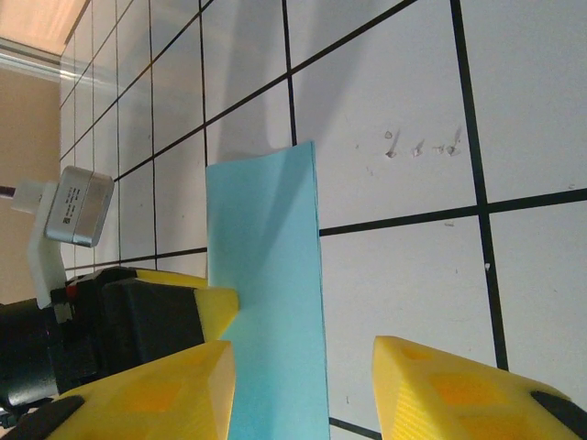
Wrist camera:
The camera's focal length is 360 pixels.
Q1. Find the distance between pixel (487, 340) and the camera. Tell me briefly.
A1. 14 centimeters or so.

Q2. Find the distance between pixel (91, 381) and the camera. Tell me briefly.
A2. 18 centimeters or so.

Q3. Find the distance between pixel (69, 288) and the camera. Tell me briefly.
A3. 20 centimeters or so.

Q4. Find the distance between pixel (56, 297) and the camera. Tell me briefly.
A4. 19 centimeters or so.

Q5. Find the distance between pixel (21, 274) and the camera. Tell me briefly.
A5. 66 centimeters or so.

Q6. Find the distance between pixel (567, 98) and the camera. Tell me briefly.
A6. 12 centimeters or so.

